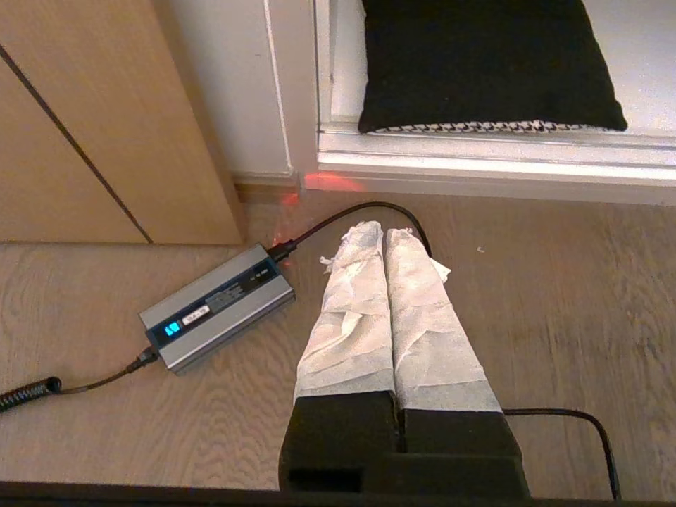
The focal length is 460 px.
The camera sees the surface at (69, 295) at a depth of 76.7 centimeters.
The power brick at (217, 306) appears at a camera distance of 70.5 centimeters.
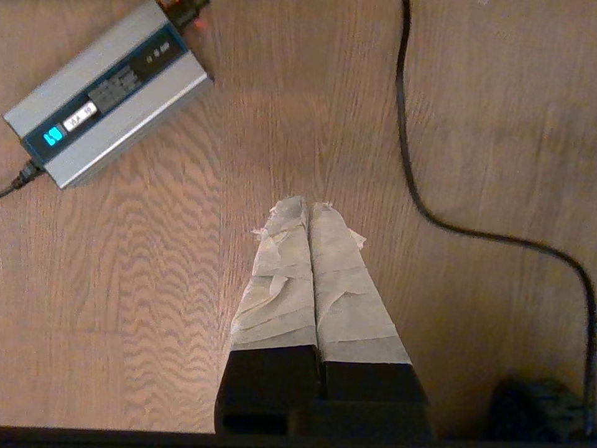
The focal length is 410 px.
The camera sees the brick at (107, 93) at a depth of 43.7 centimeters.
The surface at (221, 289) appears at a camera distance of 54.5 centimeters.
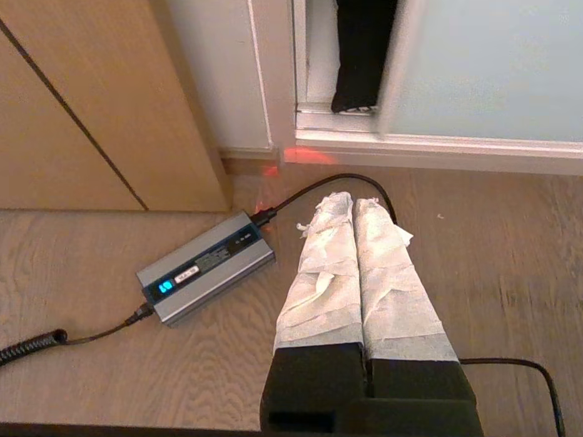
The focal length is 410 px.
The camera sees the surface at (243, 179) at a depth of 84.8 centimeters.
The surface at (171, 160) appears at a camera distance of 63.9 centimeters.
